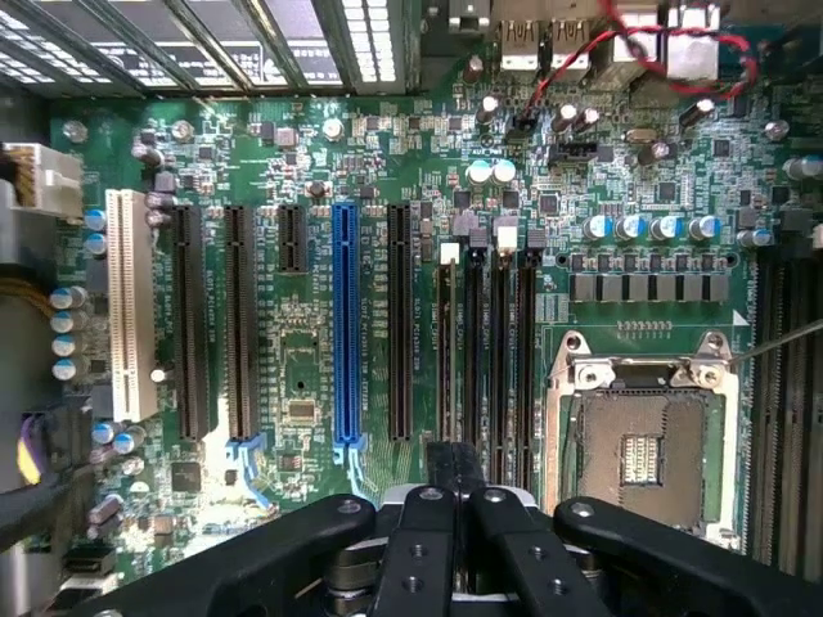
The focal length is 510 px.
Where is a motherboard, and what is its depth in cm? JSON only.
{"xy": [332, 286], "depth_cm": 19.7}
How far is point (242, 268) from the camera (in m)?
0.19
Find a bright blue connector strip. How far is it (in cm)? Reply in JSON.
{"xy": [343, 212], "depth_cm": 18.7}
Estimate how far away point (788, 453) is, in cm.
19.8
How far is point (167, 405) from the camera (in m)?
0.20
